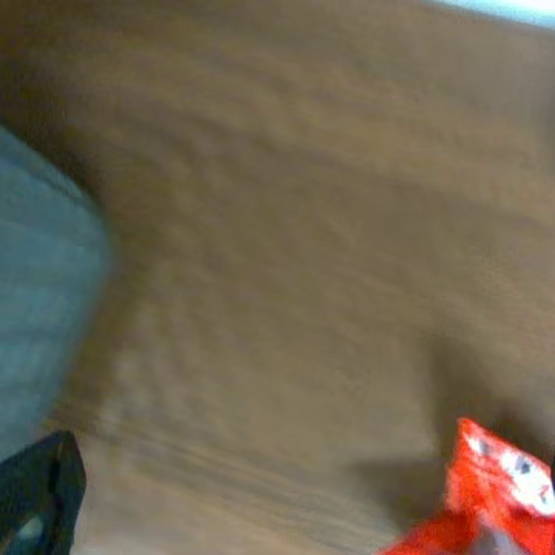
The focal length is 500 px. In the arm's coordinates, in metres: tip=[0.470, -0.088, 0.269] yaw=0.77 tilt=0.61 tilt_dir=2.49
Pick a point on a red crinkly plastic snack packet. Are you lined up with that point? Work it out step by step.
Red crinkly plastic snack packet: pixel (500, 501)
Going straight down, the gripper lands at: (358, 378)
Error right in the image ≈ 0.092 m
Error up in the image ≈ -0.075 m
Image right, in the arm's axes = (cos(yaw), sin(yaw)) = (cos(0.77), sin(0.77)) = (0.718, 0.696)
Image up, in the arm's axes = (-sin(yaw), cos(yaw)) = (-0.696, 0.718)
Move = error right × image right + error up × image up = 0.092 × (0.718, 0.696) + (-0.075) × (-0.696, 0.718) = (0.118, 0.010) m
New position = tip + move = (0.470, -0.088) + (0.118, 0.010) = (0.588, -0.078) m
Length of the move = √(0.118² + 0.010²) = 0.118 m
Lined up (within 0.02 m)? 0.118 ≥ 0.02, so no
